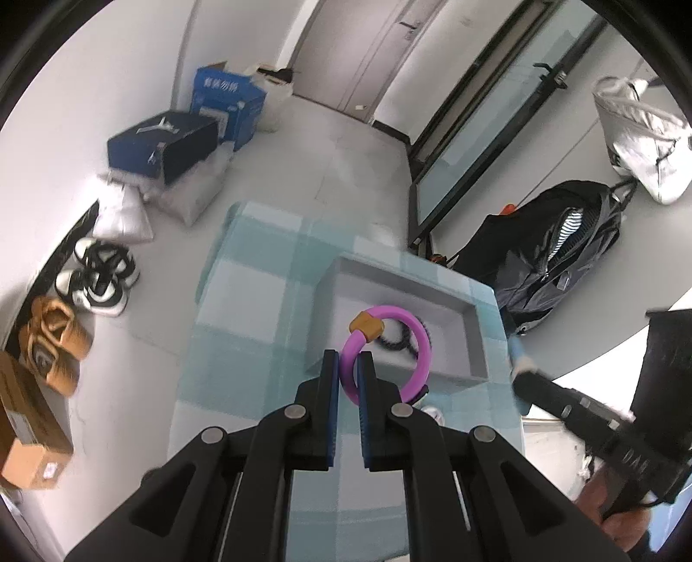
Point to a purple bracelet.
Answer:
[422,345]

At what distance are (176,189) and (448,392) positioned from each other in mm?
837

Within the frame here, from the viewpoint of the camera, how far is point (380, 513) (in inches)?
7.29

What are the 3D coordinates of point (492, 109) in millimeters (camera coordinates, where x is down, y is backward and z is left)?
(-818, -828, -647)

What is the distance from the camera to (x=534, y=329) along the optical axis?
0.510m

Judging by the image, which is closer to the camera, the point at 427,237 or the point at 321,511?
the point at 321,511

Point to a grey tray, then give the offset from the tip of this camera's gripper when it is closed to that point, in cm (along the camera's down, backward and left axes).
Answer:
(475,342), offset (1.9, -14.6, -14.9)

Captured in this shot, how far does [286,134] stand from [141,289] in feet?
3.832

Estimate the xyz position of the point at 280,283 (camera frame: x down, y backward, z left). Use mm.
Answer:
(-12, -268, 68)

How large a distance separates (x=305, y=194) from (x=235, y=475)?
1.113m

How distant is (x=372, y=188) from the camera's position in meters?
1.318

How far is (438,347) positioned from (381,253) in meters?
0.147

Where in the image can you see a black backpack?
(557, 246)

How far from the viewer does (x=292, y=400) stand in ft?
0.702

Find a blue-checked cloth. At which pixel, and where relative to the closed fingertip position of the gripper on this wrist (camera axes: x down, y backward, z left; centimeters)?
[242,302], offset (-2.8, -10.8, 9.7)

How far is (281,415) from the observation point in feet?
0.250

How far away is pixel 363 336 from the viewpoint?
0.389 feet

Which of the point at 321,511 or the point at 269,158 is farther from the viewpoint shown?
the point at 269,158

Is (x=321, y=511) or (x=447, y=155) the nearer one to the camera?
(x=321, y=511)

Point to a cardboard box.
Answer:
[26, 432]

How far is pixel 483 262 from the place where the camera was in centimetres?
55.0

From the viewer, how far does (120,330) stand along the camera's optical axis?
48.7cm
